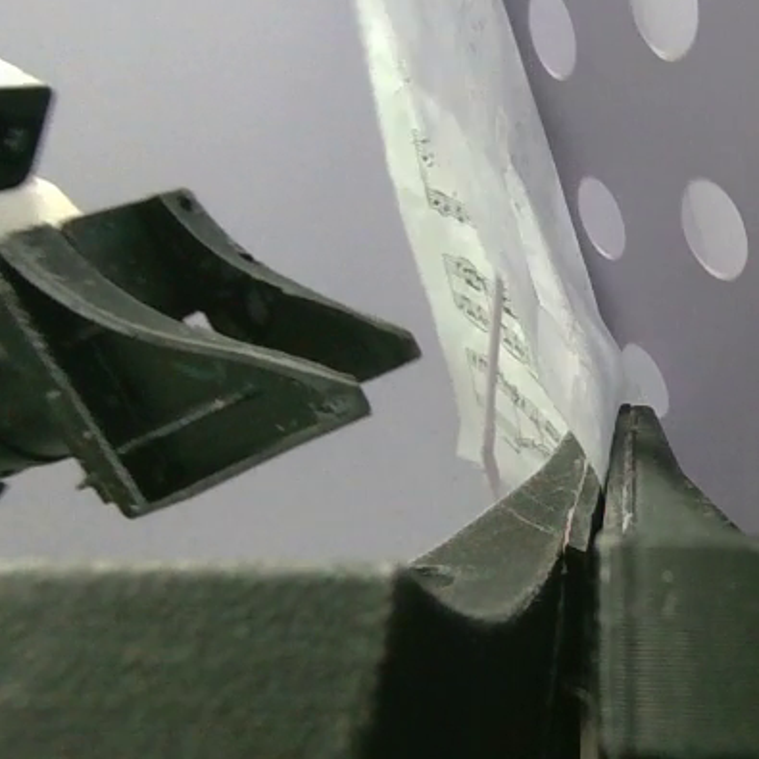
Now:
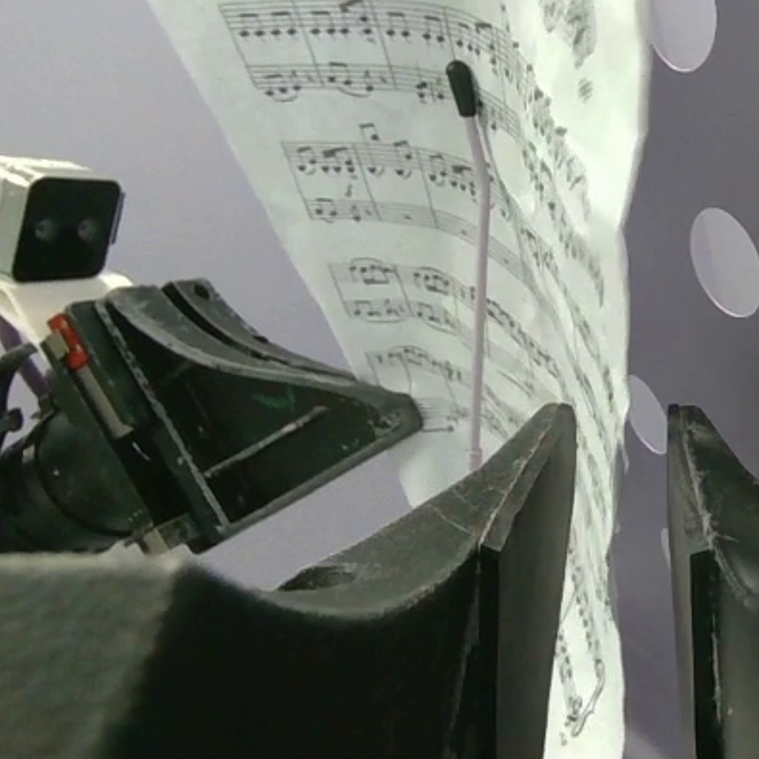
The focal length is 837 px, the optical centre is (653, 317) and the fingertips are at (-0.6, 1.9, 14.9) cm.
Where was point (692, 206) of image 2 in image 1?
[681, 179]
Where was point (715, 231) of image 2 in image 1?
[702, 201]
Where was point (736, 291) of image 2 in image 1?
[722, 254]
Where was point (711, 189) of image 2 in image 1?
[698, 162]
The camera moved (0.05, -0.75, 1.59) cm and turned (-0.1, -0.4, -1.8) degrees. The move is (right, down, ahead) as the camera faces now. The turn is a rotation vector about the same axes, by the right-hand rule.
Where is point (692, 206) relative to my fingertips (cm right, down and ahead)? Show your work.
Match in image 1: (681, 179)
Lens distortion: small
With the camera's turn undone = (681, 179) rotated by (0.1, 0.4, 1.8) degrees = (691, 179)
Shift in y = 179 - 206 = -27 px
Pixels from centre = 179 - 317 = -138 px
Depth = (focal length · move down - pixels from centre · move ahead) / shift = (837 · (-0.75) - (-138) · 1.59) / (-27) = (-627.75 - (-219.42)) / (-27) = -408.33 / (-27) = 15.1 cm
Right of the camera = (x - centre x) · depth / focal length = (692 - 653) · 15.1 / 837 = 0.7 cm
Down from the camera = (y - centre y) · depth / focal length = (206 - 317) · 15.1 / 837 = -2.0 cm
From the fingertips = (right, down, depth) - fingertips = (0.7, -2.0, 15.1) - (-0.6, 1.9, 14.9) = (1.3, -3.9, 0.2) cm
Between the fingers? no
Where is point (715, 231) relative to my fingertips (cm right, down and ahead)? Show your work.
Match in image 1: (702, 201)
Lens distortion: small
With the camera's turn undone = (702, 201) rotated by (0.1, 0.4, 1.8) degrees = (712, 201)
Shift in y = 201 - 231 = -30 px
Pixels from centre = 201 - 317 = -116 px
Depth = (focal length · move down - pixels from centre · move ahead) / shift = (837 · (-0.75) - (-116) · 1.59) / (-30) = (-627.75 - (-184.44)) / (-30) = -443.31 / (-30) = 14.8 cm
Right of the camera = (x - centre x) · depth / focal length = (715 - 653) · 14.8 / 837 = 1.1 cm
Down from the camera = (y - centre y) · depth / focal length = (231 - 317) · 14.8 / 837 = -1.5 cm
From the fingertips = (right, down, depth) - fingertips = (1.1, -1.5, 14.8) - (-0.6, 1.9, 14.9) = (1.7, -3.4, -0.1) cm
Between the fingers? no
